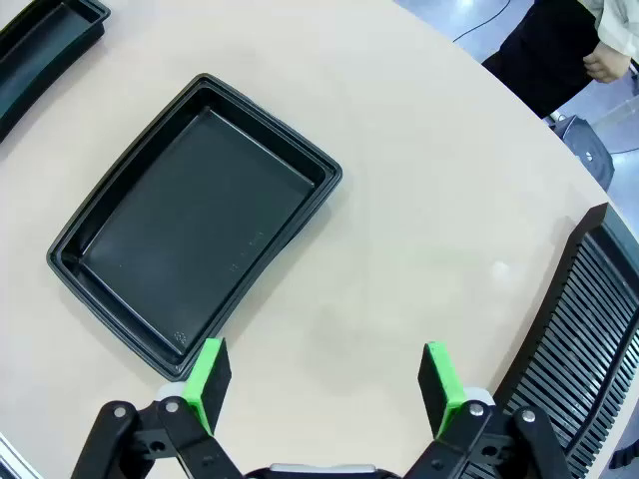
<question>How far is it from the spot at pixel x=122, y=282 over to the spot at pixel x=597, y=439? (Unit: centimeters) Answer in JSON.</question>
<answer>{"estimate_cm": 49.1}</answer>
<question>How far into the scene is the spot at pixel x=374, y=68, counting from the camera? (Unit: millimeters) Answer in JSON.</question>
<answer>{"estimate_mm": 305}</answer>
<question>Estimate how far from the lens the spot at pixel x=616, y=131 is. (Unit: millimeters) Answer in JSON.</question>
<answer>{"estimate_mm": 1425}</answer>
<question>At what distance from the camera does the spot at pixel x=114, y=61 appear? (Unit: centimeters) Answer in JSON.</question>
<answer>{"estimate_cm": 26.8}</answer>
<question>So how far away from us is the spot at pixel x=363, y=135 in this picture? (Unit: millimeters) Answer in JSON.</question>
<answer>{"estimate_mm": 292}</answer>
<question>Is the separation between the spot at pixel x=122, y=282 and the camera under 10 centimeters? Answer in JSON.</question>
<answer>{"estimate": false}</answer>
